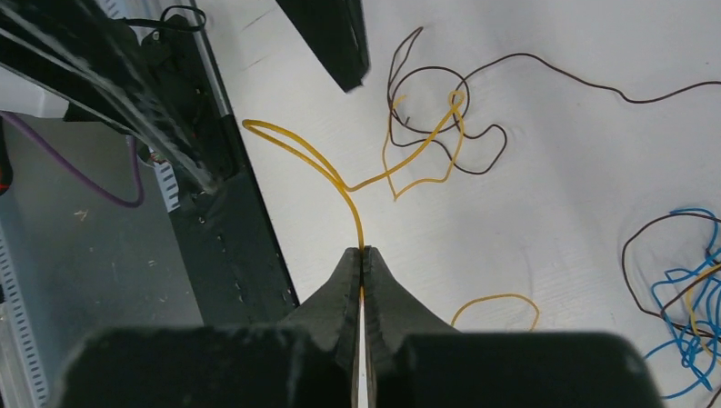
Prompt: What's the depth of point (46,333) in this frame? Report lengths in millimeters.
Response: Roughly 582 millimeters.

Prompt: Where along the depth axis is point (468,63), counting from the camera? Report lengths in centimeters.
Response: Around 33.5 centimeters.

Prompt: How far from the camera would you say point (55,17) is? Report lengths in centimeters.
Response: Close to 8.0 centimeters.

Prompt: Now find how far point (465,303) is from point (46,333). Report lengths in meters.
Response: I get 0.615 meters.

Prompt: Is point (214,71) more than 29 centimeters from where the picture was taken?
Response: yes

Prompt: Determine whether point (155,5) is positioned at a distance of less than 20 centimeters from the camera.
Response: no

